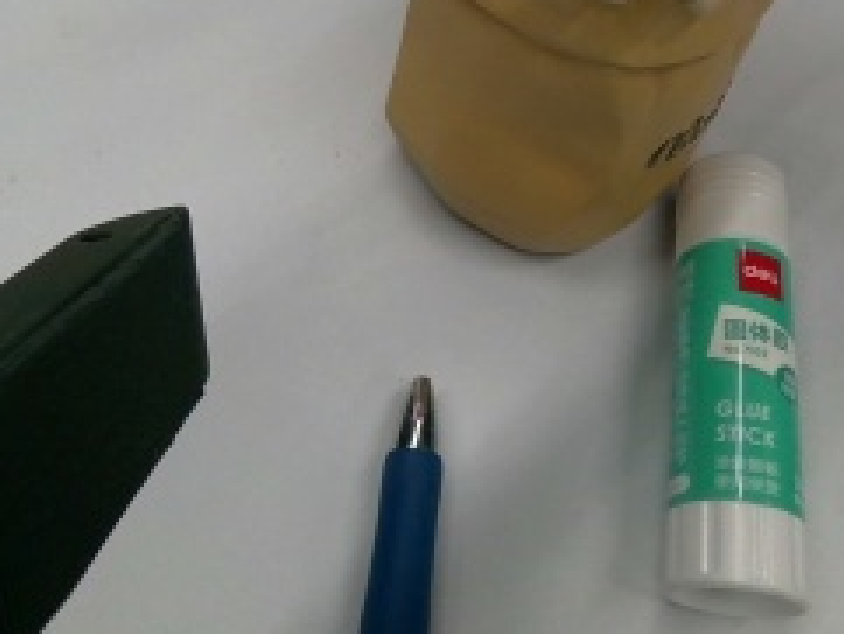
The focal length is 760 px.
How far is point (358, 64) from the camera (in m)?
0.209
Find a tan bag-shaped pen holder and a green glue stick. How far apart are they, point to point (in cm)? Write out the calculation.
Tan bag-shaped pen holder: pixel (558, 92), depth ≈ 14.3 cm
Green glue stick: pixel (737, 576), depth ≈ 12.6 cm
Offset across the image ≈ 8.8 cm
Depth offset = 14.3 − 12.6 = 1.7 cm
Distance = √(offset across the image² + depth offset²) = √(8.8² + 1.7²) = 9.0 cm
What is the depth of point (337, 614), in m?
0.134
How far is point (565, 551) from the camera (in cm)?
14.7
